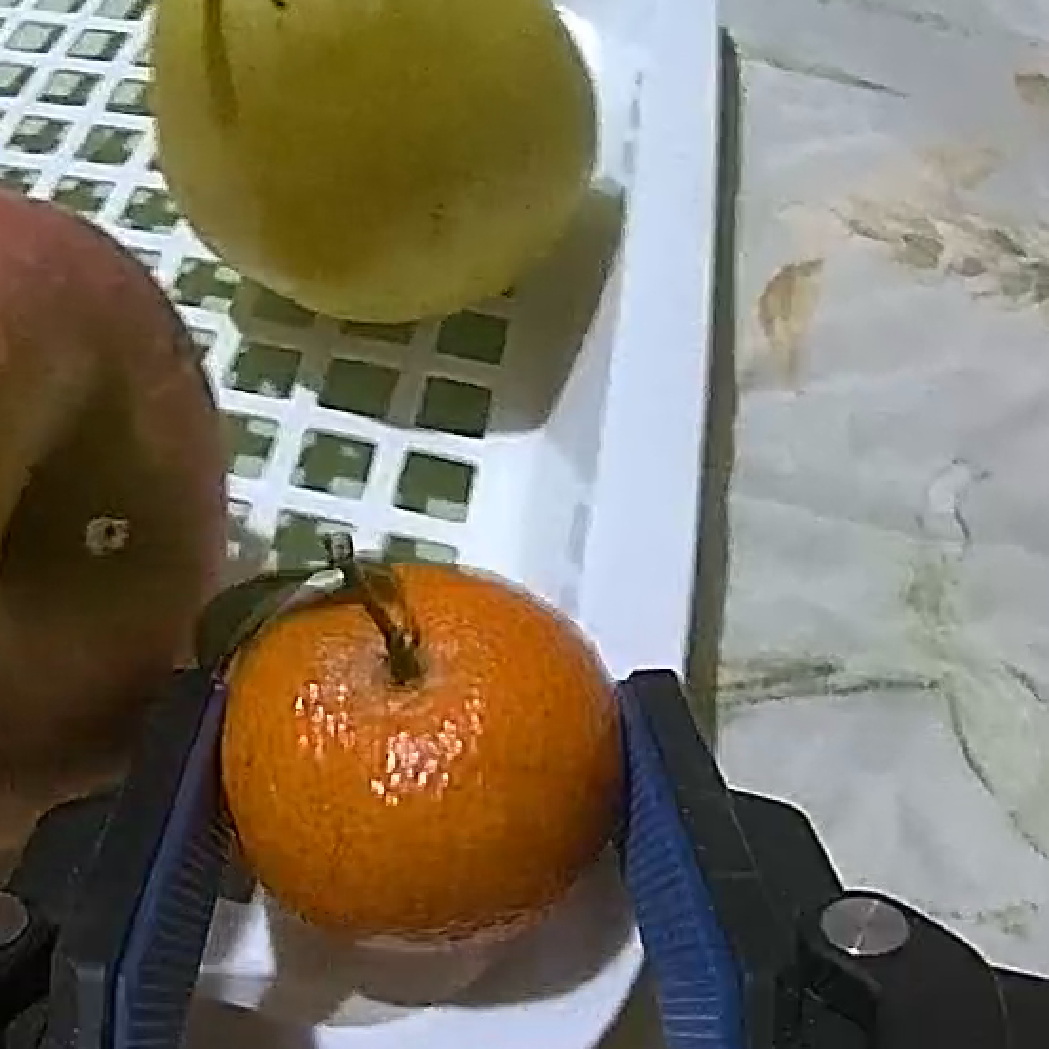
Question: Looking at the tangerine near (420, 724), how wide is it, in m? Tell me briefly.
Answer: I'd say 0.037 meters.

Question: Depth estimate for the white slotted tray, please. Give it in m. Tell me briefly.
Answer: Depth: 0.181 meters.

Question: closest to cam between the tangerine near (420, 724) and the pale fruit near (369, 80)? Tell me briefly.
Answer: The closer one is the tangerine.

